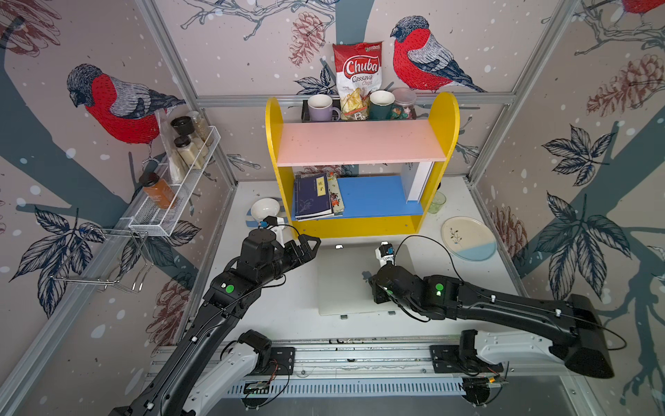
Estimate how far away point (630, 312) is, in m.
0.605
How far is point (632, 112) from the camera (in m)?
0.587
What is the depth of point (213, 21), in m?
0.778
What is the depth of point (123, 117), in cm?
67.8
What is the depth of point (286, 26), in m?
0.790
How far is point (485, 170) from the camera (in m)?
1.197
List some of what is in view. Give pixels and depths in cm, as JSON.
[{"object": "yellow shelf unit", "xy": [353, 168], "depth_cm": 124.4}, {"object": "dark green mug", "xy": [381, 101], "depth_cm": 86.4}, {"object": "pale spice jar", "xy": [187, 149], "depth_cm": 76.9}, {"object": "white grey book", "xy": [421, 178], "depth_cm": 85.8}, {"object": "green drinking glass", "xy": [438, 200], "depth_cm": 110.5}, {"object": "illustrated thin book", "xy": [337, 203], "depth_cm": 94.2}]
